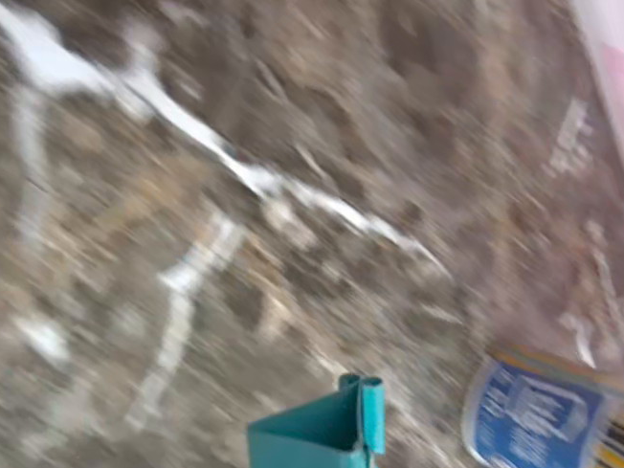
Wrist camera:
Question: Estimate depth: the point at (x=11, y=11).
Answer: From the lens, the point at (x=11, y=11) is about 17.1 centimeters away.

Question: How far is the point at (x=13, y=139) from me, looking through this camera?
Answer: The point at (x=13, y=139) is at a depth of 17.3 centimeters.

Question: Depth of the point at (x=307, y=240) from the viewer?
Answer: The point at (x=307, y=240) sits 24.0 centimeters from the camera.

